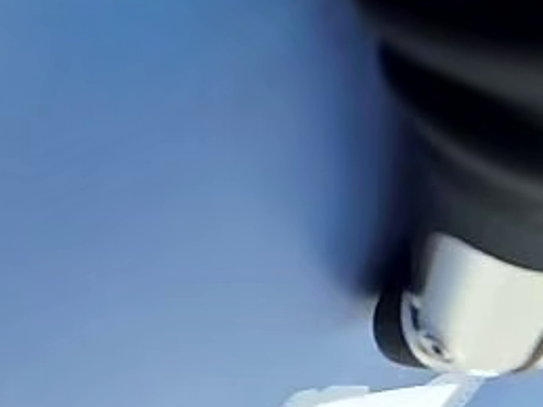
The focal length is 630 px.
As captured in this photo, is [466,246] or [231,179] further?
[466,246]

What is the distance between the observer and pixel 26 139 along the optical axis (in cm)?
5.7

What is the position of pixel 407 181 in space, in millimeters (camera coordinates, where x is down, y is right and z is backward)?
(-4, 26, -128)

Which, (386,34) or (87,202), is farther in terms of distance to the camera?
(386,34)

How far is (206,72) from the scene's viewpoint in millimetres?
64

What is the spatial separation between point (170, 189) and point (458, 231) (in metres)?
0.048

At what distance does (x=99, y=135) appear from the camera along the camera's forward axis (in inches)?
2.37

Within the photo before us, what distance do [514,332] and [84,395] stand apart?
0.060 metres

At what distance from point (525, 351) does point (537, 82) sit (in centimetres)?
3.8

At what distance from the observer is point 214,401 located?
9.1 cm

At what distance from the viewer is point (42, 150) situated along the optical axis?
0.058 metres

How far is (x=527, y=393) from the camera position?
12.8cm

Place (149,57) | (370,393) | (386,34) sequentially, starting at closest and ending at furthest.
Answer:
(149,57)
(386,34)
(370,393)

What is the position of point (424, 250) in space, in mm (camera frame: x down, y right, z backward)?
(8, 24, -105)

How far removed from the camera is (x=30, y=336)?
2.94 inches

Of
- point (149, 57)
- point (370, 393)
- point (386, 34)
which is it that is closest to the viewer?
point (149, 57)

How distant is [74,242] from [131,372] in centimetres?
2.6

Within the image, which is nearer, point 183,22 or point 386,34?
point 183,22

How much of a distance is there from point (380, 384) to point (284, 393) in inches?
0.81

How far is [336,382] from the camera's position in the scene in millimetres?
106

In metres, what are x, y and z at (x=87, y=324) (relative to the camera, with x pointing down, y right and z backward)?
(0.015, -0.023, -0.076)

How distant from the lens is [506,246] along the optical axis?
92 mm
